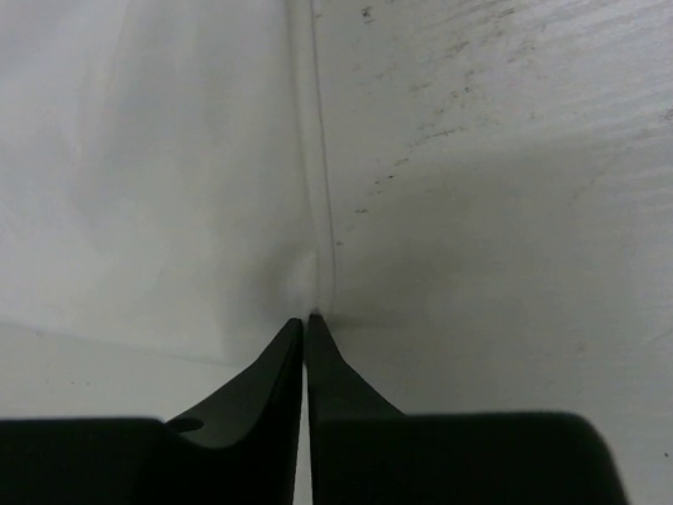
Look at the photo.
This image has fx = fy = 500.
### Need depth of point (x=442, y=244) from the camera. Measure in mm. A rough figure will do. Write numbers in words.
One hundred thirty millimetres

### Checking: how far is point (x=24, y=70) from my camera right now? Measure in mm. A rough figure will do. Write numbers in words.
One hundred seventy-two millimetres

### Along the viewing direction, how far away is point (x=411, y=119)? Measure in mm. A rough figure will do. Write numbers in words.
One hundred twenty-five millimetres

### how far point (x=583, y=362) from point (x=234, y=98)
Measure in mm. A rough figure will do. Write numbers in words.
One hundred seventeen millimetres

